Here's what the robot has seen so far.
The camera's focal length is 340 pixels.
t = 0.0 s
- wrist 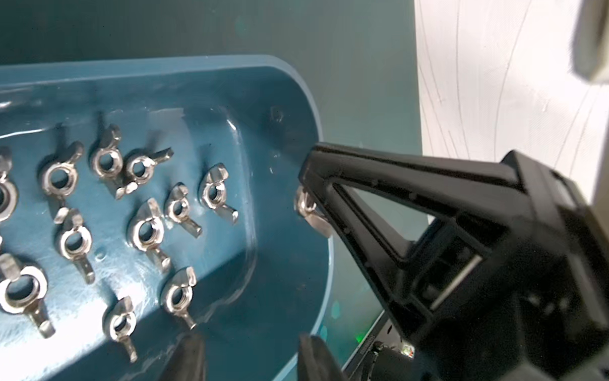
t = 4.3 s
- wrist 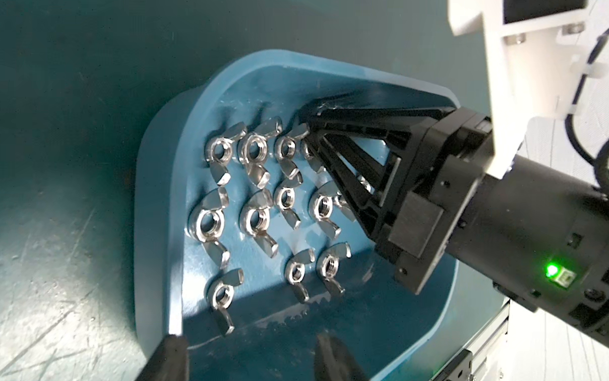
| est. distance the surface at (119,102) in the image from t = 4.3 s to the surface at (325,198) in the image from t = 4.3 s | 0.152 metres |
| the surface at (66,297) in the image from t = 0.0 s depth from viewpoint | 0.153 metres |
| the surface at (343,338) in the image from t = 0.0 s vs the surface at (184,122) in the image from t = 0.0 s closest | The surface at (184,122) in the image from t = 0.0 s |
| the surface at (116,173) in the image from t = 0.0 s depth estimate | 0.164 metres |
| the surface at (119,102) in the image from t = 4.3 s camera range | 0.141 metres |
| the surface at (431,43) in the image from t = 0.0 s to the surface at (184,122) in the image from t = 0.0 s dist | 0.495 metres |
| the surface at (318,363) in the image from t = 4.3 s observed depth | 0.094 metres |
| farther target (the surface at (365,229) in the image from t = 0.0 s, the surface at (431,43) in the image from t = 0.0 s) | The surface at (431,43) in the image from t = 0.0 s |
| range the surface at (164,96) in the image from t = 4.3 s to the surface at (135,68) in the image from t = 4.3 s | 0.018 metres |
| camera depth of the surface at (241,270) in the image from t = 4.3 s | 0.201 metres |
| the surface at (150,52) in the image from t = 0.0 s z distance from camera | 0.178 metres |
